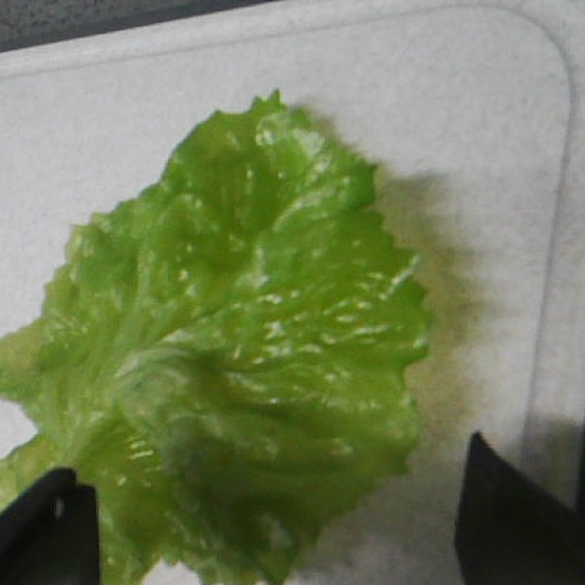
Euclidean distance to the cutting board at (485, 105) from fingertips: 4.0 in.
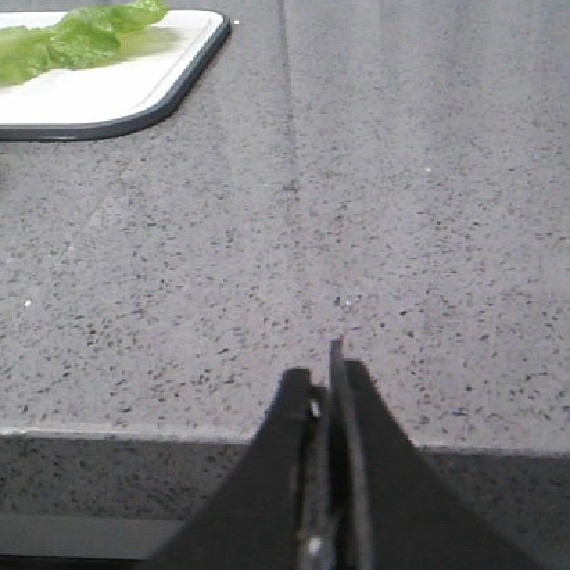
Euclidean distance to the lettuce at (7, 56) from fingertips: 15.8 in.
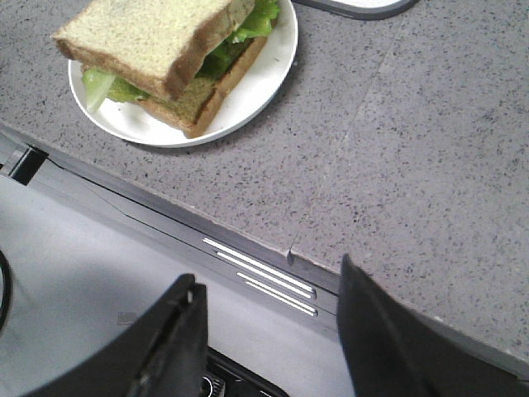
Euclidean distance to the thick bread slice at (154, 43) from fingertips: 8.0 in.
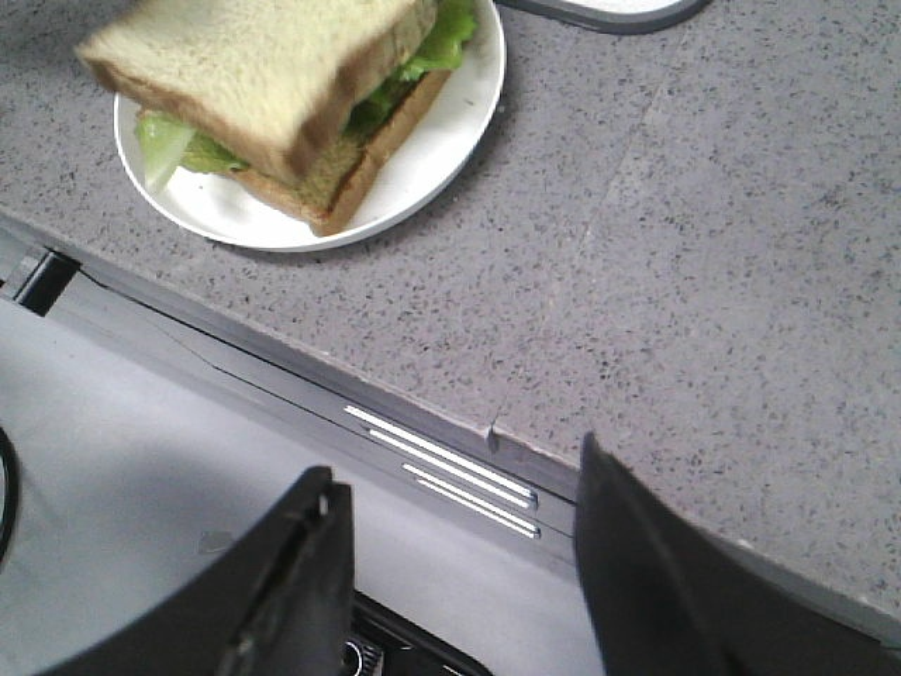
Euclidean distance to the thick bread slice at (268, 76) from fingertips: 7.8 in.
